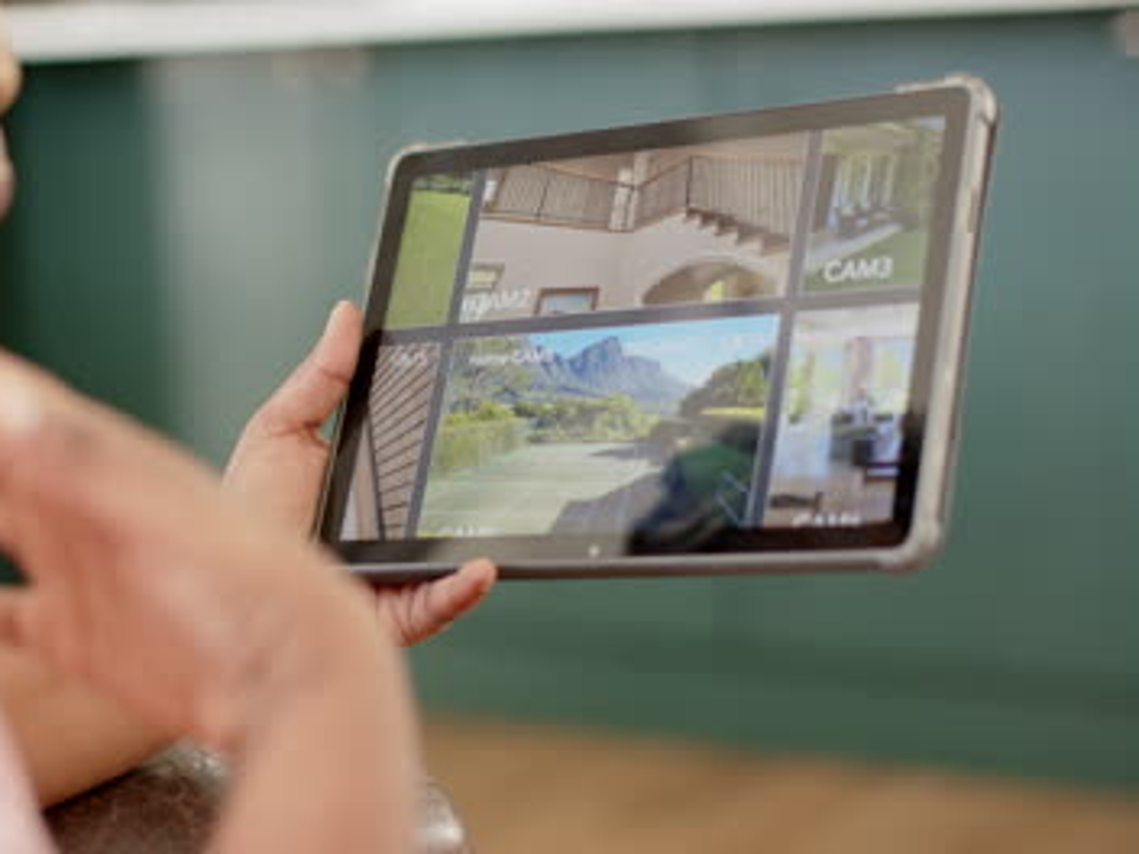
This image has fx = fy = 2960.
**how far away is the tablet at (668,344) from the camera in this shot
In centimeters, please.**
approx. 107.6 cm

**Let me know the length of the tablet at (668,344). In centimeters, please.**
approx. 24.0 cm

